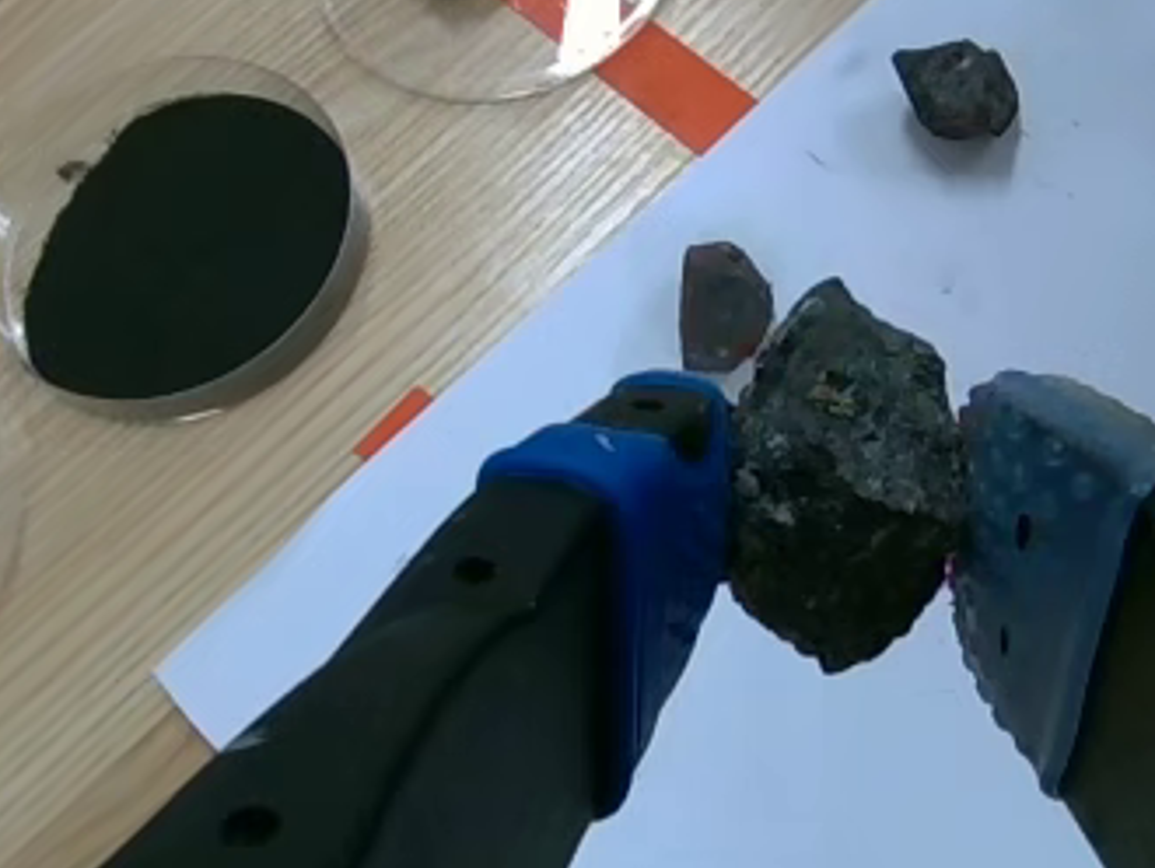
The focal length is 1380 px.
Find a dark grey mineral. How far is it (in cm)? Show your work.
Pixel: (852, 449)
Edge pixels: (738, 473), (965, 480)
Size in pixels = sqrt((965 - 738)**2 + (480 - 473)**2) = 227 px
Physical size ~ 2.2 cm
Depth = focal length * physical size / size in pixels = 1380 * 2.2 / 227 = 13.4 cm
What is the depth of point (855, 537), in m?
0.133
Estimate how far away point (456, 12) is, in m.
0.337
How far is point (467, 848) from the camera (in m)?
0.090
